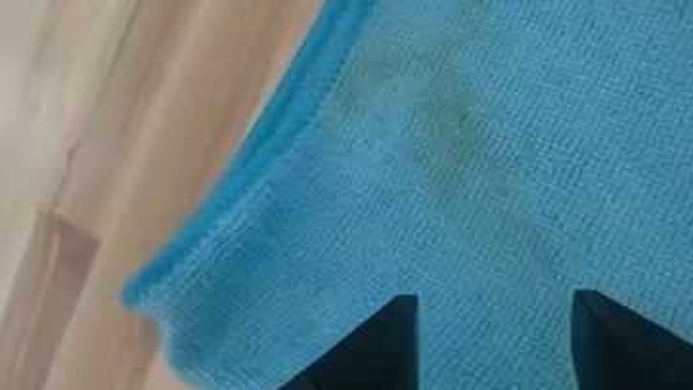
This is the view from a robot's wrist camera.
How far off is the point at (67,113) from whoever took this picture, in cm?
Roughly 25.8 centimetres.

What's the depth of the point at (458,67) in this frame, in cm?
About 16.8 centimetres.

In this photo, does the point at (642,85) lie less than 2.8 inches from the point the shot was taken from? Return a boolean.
false

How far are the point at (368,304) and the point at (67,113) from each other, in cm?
15.8 centimetres

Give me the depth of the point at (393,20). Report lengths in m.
Around 0.183 metres.

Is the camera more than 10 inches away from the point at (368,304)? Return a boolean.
false

